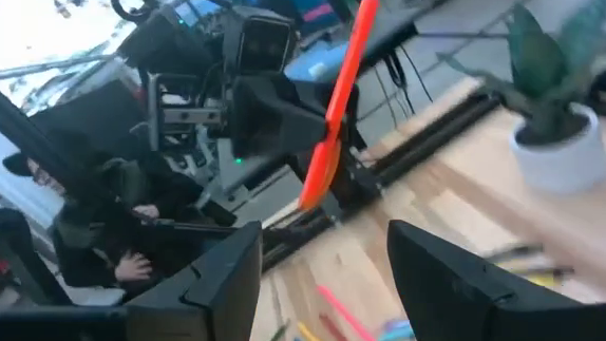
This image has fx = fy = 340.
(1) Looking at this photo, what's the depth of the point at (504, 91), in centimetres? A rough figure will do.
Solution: about 42 cm
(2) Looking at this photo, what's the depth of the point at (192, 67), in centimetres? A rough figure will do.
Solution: about 30 cm
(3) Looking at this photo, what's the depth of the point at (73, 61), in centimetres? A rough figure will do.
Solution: about 342 cm
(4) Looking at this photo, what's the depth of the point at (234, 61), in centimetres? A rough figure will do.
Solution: about 28 cm
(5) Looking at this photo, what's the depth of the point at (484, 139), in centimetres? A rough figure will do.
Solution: about 63 cm
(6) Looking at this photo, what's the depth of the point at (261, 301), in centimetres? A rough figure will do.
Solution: about 63 cm
